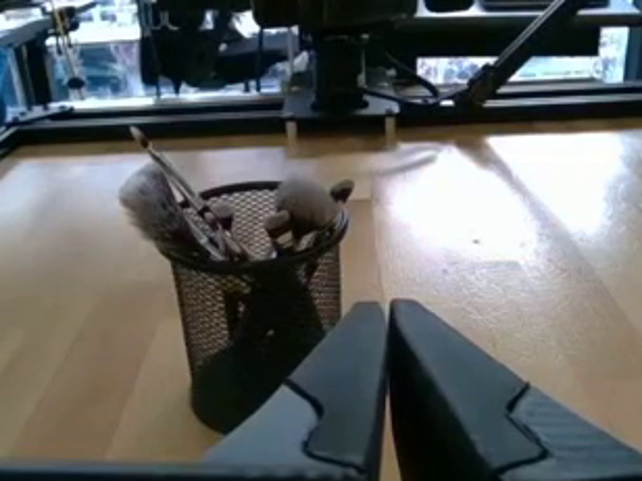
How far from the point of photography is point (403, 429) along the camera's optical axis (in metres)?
0.090

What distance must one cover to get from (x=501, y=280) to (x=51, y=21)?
2265mm

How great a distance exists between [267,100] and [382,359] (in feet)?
2.467

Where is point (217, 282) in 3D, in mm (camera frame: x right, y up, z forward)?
(-44, -17, 289)

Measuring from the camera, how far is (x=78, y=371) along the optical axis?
385mm

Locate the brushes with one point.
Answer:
(224, 213)

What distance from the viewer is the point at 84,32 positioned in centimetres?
291.8

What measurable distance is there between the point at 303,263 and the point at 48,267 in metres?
0.285

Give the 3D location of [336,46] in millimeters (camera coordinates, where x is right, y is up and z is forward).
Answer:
(16, 207, 712)

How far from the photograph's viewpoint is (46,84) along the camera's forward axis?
240.4cm

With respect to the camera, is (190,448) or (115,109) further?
(115,109)

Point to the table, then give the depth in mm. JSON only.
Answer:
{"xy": [486, 288], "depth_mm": 439}

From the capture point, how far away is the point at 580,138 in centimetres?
68.8

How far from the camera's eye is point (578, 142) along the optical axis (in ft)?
2.217

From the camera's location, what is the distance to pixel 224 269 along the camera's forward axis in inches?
11.04

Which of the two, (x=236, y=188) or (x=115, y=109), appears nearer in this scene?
(x=236, y=188)

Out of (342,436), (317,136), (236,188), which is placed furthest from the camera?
(317,136)

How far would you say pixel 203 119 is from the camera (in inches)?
29.58

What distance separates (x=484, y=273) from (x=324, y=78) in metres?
0.355
